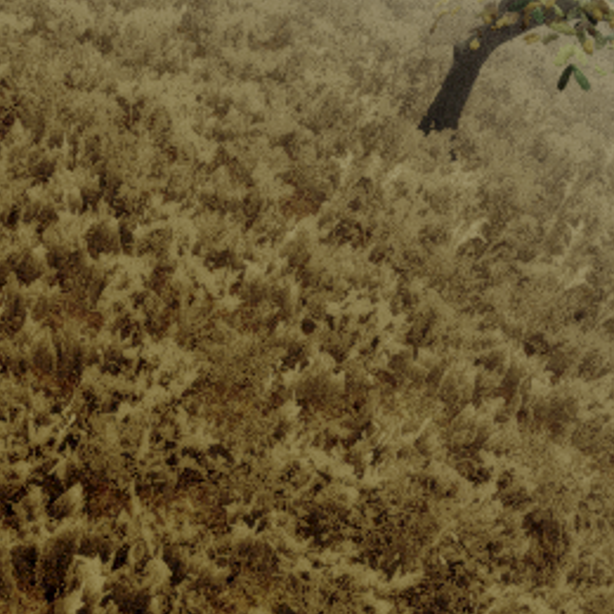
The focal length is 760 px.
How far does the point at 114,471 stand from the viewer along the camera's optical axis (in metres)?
4.38

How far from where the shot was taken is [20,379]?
4723 millimetres

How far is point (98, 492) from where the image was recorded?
4.44 metres

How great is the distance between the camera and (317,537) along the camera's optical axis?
472 cm

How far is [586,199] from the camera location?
25.8ft

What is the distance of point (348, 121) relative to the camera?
294 inches

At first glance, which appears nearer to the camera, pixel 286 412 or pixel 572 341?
pixel 286 412

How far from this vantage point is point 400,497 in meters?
4.48

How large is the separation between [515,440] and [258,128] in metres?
3.62

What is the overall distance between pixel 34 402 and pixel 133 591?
43.4 inches

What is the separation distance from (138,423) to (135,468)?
343 mm

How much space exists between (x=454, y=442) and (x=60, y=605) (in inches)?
106

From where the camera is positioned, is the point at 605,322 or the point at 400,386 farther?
the point at 605,322

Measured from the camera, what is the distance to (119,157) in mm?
5778

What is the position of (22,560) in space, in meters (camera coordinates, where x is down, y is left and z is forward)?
(1.20, 1.40, 4.04)

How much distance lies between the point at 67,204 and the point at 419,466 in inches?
121

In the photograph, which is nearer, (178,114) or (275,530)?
(275,530)

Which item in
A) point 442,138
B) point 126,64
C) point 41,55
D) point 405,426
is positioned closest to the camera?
point 405,426

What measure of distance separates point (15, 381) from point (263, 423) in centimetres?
153

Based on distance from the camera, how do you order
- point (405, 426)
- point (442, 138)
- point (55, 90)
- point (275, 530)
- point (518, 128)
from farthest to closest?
1. point (518, 128)
2. point (442, 138)
3. point (55, 90)
4. point (405, 426)
5. point (275, 530)

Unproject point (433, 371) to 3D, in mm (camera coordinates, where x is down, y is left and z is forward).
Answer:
(439, -953, 5815)

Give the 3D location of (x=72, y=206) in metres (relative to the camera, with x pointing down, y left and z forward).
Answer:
(-0.79, 1.76, 5.68)

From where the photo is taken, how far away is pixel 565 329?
603cm
